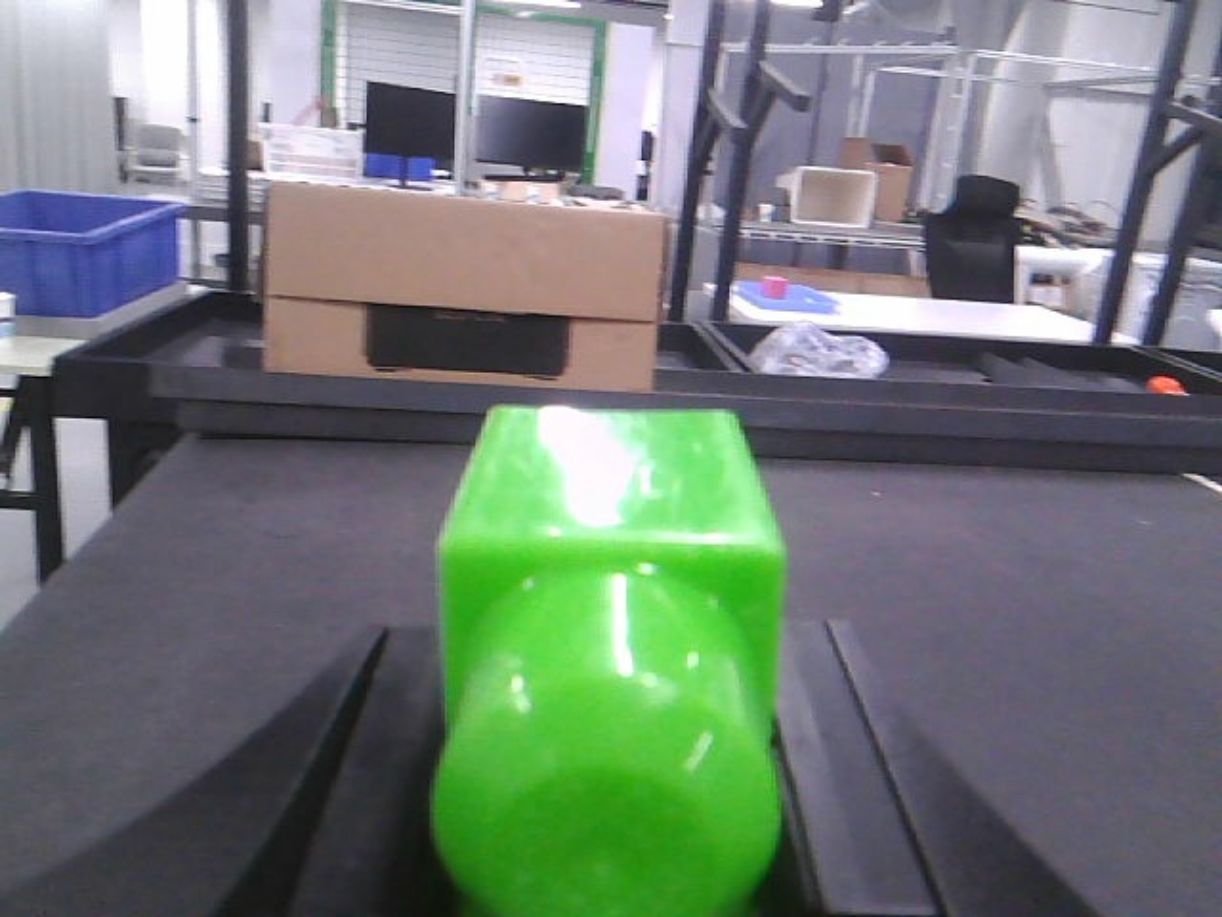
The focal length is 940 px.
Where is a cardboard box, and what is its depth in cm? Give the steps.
Pixel: (401, 285)
Edge pixels: (266, 275), (659, 299)
Span in the image = sqrt((659 - 266)^2 + (299 - 275)^2) = 394 px
Physical span: about 44.2 cm
Distance from the camera = focal length * physical span / span in the image = 940 * 44.2 / 394 = 105.5 cm
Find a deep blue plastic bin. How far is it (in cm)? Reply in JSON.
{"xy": [83, 256], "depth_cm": 152.2}
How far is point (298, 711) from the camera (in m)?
0.10
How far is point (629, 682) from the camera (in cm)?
8.2
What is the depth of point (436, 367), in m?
1.10
